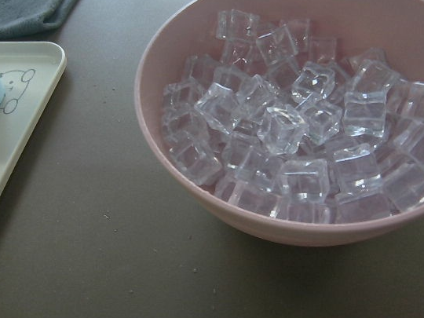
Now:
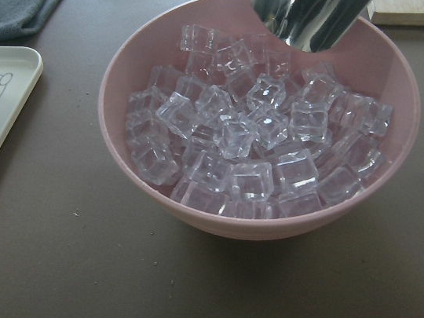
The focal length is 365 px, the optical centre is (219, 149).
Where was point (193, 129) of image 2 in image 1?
[235, 124]
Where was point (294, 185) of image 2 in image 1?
[352, 184]
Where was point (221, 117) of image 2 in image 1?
[267, 109]
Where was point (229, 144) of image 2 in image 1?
[278, 139]
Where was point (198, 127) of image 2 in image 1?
[239, 121]
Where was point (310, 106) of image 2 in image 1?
[365, 96]
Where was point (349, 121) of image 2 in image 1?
[410, 112]
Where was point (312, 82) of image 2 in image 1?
[364, 70]
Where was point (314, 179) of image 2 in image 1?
[378, 177]
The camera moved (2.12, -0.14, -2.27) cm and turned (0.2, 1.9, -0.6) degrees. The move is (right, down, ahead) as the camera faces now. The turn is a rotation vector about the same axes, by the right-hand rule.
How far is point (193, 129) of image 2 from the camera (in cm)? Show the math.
Match in image 1: (235, 124)
Lens distortion: small
Without the rotation = (235, 124) rotated by (-0.2, -1.9, 0.6) degrees = (223, 125)
Parallax in x = 223 − 193 = 30 px
Pixels from centre = 223 − 219 = 4 px
Depth = (focal length × move right − pixels from centre × move ahead) ÷ parallax = (365 × 2.12 − 4 × (-2.27)) ÷ 30 = (773.8 − (-9.08)) ÷ 30 = 782.88 ÷ 30 = 26.1 cm
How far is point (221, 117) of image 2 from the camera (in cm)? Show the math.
Match in image 1: (267, 109)
Lens distortion: small
Without the rotation = (267, 109) rotated by (-0.2, -1.9, 0.6) degrees = (255, 111)
Parallax in x = 255 − 221 = 34 px
Pixels from centre = 255 − 219 = 36 px
Depth = (focal length × move right − pixels from centre × move ahead) ÷ parallax = (365 × 2.12 − 36 × (-2.27)) ÷ 34 = (773.8 − (-81.72)) ÷ 34 = 855.52 ÷ 34 = 25.2 cm
